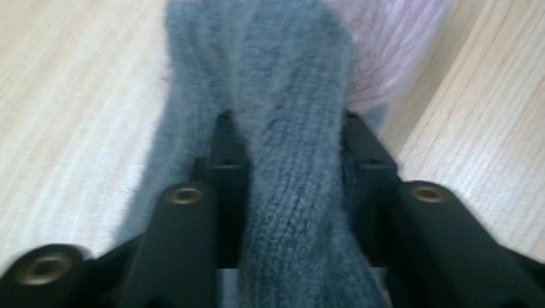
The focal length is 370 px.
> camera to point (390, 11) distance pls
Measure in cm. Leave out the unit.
10.8
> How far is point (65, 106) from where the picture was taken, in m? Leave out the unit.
0.136
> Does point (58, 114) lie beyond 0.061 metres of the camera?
Yes
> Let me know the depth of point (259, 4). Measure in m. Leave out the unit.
0.099
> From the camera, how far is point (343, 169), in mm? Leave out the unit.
87
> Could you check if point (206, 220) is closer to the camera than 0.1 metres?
Yes
